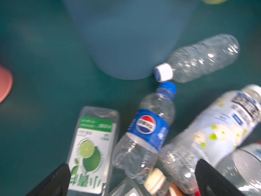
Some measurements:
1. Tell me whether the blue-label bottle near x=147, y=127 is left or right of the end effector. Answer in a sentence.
With respect to the fingers, the blue-label bottle near x=147, y=127 is located on the right.
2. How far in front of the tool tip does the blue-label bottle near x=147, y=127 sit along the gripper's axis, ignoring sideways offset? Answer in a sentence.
Counting only the direction the gripper points, the blue-label bottle near x=147, y=127 is ahead of the jaw tips by 76 millimeters.
